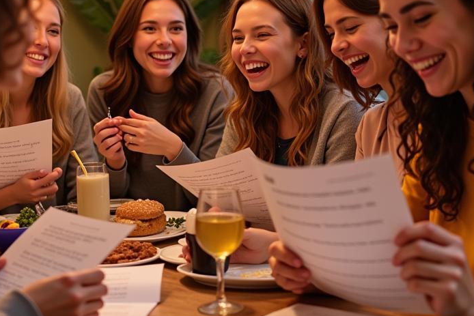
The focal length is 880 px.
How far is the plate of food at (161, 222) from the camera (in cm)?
220.9
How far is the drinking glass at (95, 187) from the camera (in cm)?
224.2
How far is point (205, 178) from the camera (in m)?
2.004
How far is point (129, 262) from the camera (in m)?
1.892
